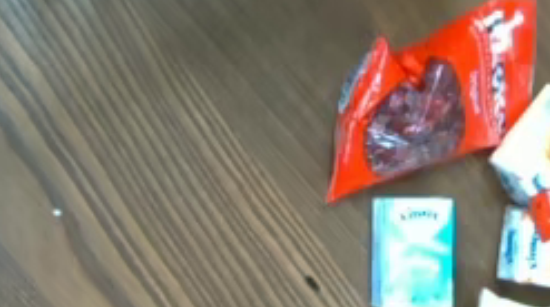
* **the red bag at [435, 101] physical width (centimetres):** 7.6
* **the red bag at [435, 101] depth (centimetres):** 45.8
